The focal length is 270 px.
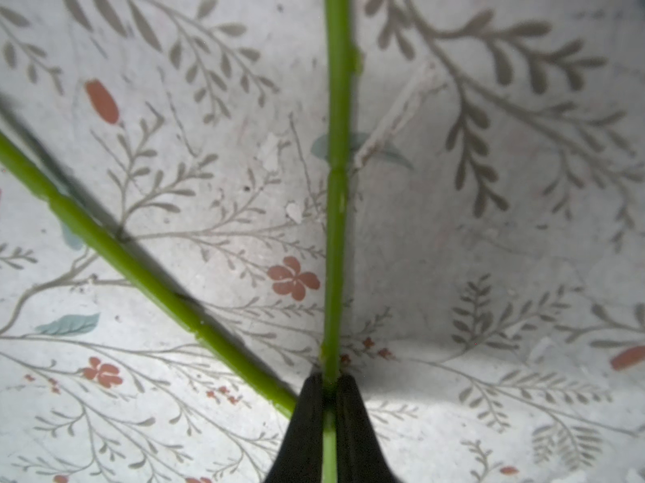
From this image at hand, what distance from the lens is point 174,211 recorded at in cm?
8.0

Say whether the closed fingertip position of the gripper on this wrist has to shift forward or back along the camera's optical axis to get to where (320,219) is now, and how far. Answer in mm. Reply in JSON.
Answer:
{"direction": "back", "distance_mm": 20}

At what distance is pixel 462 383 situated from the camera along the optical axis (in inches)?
3.68

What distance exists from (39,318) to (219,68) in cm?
11.0

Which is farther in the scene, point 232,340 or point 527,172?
point 232,340

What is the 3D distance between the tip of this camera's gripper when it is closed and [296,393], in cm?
1.7

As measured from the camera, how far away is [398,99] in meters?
0.062

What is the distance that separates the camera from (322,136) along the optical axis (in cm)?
6.7

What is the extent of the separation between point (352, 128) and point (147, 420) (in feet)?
0.455

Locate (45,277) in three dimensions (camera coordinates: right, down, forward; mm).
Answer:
(-93, 11, 96)

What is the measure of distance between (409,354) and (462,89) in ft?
0.245

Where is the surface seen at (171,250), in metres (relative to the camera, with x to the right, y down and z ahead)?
(-0.046, 0.003, 0.085)

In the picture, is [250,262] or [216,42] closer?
[216,42]

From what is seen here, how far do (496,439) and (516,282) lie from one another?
66 mm

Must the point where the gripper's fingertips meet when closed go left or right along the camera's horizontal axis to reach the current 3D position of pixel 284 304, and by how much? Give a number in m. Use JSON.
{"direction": "left", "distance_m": 0.017}

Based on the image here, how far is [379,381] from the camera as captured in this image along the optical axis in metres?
0.097

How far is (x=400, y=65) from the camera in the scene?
2.34 inches

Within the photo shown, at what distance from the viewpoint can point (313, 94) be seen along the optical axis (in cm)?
6.4

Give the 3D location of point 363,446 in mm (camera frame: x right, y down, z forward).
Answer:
(10, 46, 65)

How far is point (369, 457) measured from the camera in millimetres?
62

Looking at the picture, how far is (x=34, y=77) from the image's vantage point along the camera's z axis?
0.070 metres

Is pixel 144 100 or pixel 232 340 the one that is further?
pixel 232 340

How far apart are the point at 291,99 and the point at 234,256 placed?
45 mm

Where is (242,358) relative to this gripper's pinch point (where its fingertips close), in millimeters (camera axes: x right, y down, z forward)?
(-33, -10, 2)

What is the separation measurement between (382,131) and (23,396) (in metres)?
0.179
